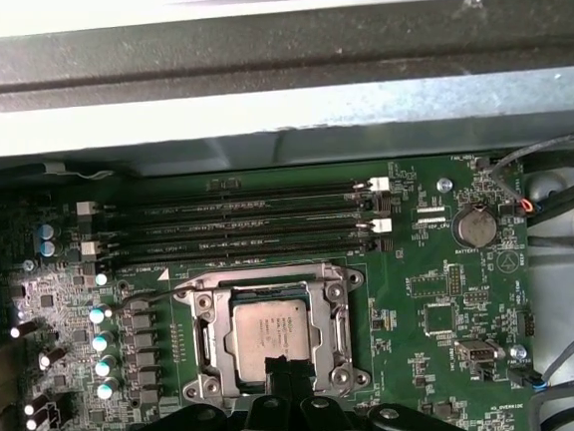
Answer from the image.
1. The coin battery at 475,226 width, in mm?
That'd be about 23 mm.
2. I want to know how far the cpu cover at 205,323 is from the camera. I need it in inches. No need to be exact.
It's roughly 8 in from the lens.
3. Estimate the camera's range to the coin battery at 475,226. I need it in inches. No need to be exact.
Somewhere near 8 in.
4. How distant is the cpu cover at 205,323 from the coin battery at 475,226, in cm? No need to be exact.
The distance is about 15 cm.
